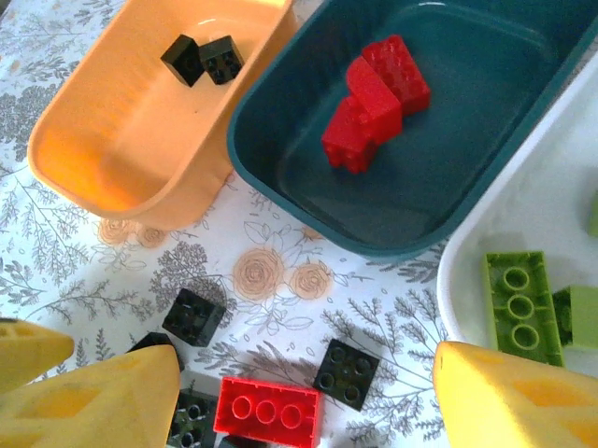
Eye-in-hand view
Is it false that the teal tub at (x=486, y=140) sits right of the photo's centre?
(a) yes (b) no
(b)
Which way, left or right, should you tell someone standing behind the camera and facing the same way to turn so the orange tub at (x=112, y=159) is straight ahead?
(a) left (b) right
(a)
If this photo were flipped top-to-bottom, on which side of centre would the teal tub at (x=486, y=140) be: right or left?
(a) left (b) right
(b)
